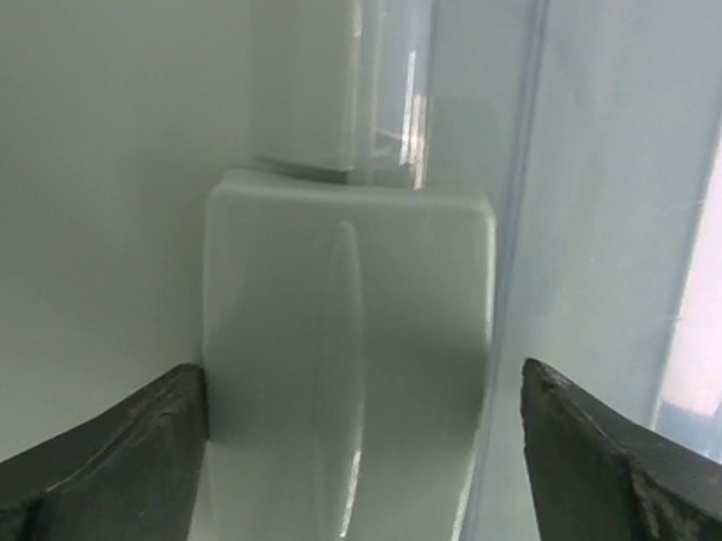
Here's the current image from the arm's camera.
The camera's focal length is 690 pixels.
Work out which of the surface at (x=173, y=318) and the surface at (x=515, y=464) is closer to the camera.
[A] the surface at (x=515, y=464)
[B] the surface at (x=173, y=318)
B
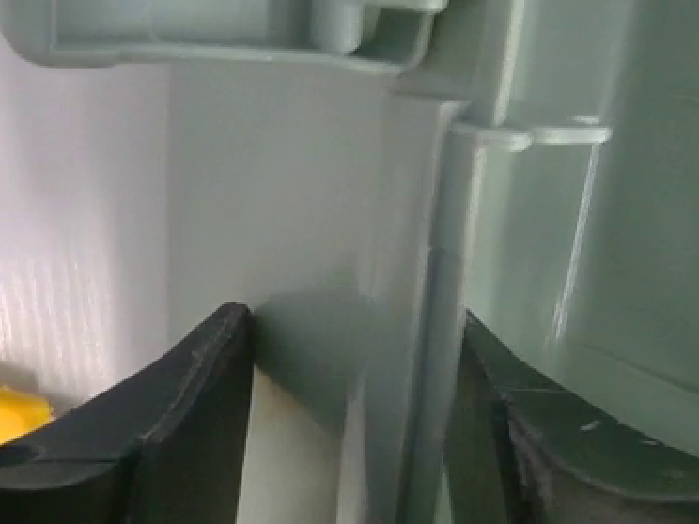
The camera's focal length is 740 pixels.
Work out which of the surface at (x=418, y=436) and the surface at (x=188, y=149) is closer to the camera.
[A] the surface at (x=188, y=149)
[B] the surface at (x=418, y=436)
B
